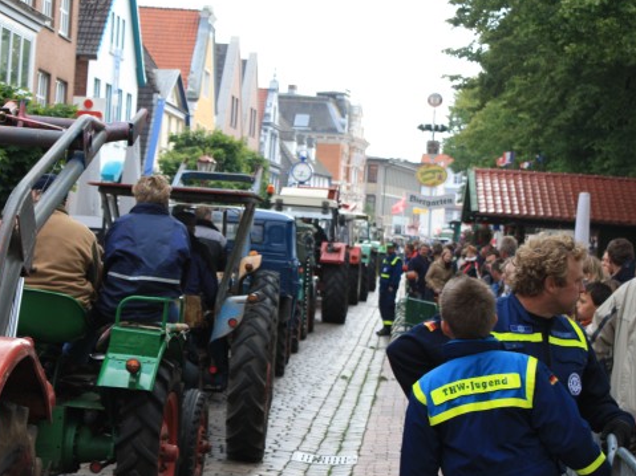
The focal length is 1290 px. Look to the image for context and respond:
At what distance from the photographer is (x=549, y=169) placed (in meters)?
29.9

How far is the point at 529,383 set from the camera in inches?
174

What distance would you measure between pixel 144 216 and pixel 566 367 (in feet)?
10.6

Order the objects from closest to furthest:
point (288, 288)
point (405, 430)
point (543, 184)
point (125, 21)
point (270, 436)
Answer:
point (405, 430)
point (270, 436)
point (288, 288)
point (543, 184)
point (125, 21)

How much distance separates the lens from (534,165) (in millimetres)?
33760

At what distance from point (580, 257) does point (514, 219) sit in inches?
801

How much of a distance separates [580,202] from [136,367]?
7195 mm

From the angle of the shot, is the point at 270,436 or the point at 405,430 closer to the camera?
the point at 405,430

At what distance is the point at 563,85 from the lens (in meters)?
24.1

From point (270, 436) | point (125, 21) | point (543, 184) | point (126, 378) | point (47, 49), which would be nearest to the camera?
point (126, 378)

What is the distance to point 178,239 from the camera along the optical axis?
7639 mm

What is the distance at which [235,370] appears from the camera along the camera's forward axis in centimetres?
1006

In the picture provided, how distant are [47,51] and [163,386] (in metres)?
27.9

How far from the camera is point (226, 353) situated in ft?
36.6

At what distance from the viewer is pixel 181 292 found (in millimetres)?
7821

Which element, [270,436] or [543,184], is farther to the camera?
[543,184]

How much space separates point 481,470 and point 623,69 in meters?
19.7

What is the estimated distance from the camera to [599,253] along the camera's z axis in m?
25.8

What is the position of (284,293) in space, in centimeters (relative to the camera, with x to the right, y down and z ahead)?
(-43, 72, 1668)

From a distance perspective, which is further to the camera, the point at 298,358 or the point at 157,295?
the point at 298,358

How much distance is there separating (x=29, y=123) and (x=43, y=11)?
95.9ft

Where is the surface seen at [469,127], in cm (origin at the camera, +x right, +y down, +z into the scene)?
(606, -442, 5222)

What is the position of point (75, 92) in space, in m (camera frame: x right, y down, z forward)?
(-7.43, -4.47, 39.34)
